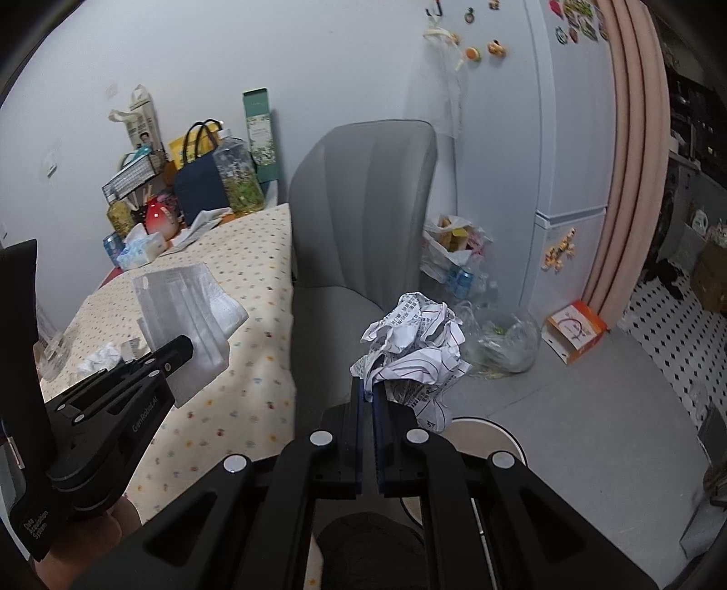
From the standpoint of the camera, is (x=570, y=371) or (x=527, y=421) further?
(x=570, y=371)

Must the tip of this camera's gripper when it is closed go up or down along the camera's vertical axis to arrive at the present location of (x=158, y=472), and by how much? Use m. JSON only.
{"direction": "down", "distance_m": 0.113}

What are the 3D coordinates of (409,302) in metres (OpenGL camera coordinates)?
(0.024, 0.005, -0.143)

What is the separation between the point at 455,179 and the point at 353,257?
0.716 metres

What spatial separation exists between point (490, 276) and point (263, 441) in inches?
44.38

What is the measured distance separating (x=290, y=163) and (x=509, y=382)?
1.188m

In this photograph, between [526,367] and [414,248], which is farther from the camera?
[526,367]

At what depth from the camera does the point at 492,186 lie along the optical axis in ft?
2.894

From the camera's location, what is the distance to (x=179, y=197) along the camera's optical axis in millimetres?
610

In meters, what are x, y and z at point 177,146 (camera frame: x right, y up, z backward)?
(-0.603, 0.536, -0.637)

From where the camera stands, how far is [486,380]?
980 millimetres

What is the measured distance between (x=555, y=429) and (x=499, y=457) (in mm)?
1024

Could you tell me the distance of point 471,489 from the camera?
64 millimetres

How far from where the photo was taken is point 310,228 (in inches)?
30.12

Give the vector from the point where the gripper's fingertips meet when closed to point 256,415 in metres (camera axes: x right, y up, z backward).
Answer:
(-0.094, -0.054, -0.090)

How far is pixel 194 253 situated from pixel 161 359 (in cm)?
46.6

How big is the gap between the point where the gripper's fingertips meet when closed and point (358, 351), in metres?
0.516

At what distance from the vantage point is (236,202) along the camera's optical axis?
1.954 feet

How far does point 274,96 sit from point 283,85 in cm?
5.7

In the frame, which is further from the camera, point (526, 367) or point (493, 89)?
point (526, 367)

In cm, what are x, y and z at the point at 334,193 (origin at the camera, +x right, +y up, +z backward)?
(-7.5, 31.1, -69.1)

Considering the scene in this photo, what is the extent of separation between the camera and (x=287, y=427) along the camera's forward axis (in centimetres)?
24.1

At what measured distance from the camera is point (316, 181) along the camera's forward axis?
2.279ft

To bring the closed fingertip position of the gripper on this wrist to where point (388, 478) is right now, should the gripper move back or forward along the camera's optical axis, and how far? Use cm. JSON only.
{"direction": "back", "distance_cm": 6.4}

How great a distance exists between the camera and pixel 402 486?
0.215 ft

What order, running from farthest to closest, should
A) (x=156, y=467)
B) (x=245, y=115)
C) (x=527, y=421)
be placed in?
1. (x=527, y=421)
2. (x=245, y=115)
3. (x=156, y=467)

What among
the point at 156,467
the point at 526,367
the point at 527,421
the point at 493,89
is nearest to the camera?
the point at 156,467
